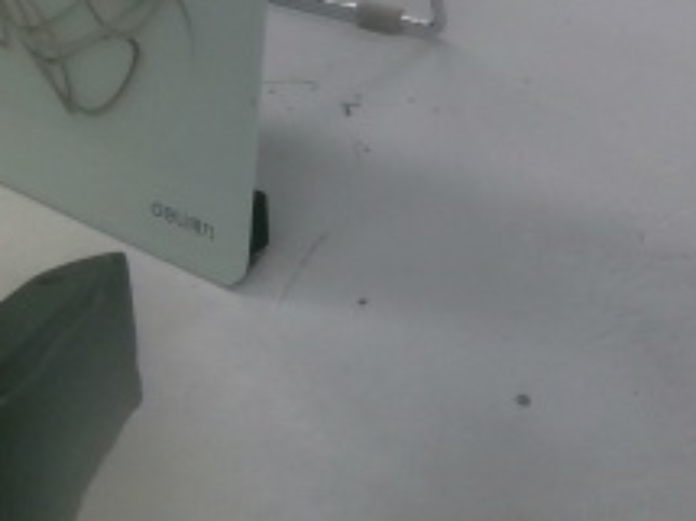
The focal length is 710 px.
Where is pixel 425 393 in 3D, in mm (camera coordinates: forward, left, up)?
(156, -17, -29)

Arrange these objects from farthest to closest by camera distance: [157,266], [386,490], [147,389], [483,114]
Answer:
[483,114] > [157,266] > [147,389] > [386,490]

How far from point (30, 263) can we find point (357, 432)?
0.107 m

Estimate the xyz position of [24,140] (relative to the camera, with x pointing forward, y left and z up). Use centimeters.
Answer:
(21.1, 9.5, 3.6)

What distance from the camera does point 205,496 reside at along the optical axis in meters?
0.143

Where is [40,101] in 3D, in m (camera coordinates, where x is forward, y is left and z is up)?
(0.202, 0.087, 0.045)

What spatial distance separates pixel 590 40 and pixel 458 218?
0.115m

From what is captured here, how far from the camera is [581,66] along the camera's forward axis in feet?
0.813

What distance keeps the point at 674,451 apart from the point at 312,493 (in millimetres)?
73

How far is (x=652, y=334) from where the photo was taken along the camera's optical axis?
16.1 centimetres

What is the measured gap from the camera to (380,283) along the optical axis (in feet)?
0.594

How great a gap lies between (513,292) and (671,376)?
4.1cm

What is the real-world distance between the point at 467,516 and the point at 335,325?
0.056 meters

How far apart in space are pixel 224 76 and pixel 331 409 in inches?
3.13

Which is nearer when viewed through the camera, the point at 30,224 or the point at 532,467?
the point at 532,467

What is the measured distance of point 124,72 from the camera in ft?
0.590

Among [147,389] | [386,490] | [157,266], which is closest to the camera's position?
[386,490]

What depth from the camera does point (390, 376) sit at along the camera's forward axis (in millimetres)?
160

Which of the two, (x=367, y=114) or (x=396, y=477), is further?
(x=367, y=114)

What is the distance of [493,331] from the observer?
0.545 feet

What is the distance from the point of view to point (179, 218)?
185 mm

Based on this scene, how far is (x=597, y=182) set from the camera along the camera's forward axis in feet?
0.663

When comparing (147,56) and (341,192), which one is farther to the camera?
(341,192)
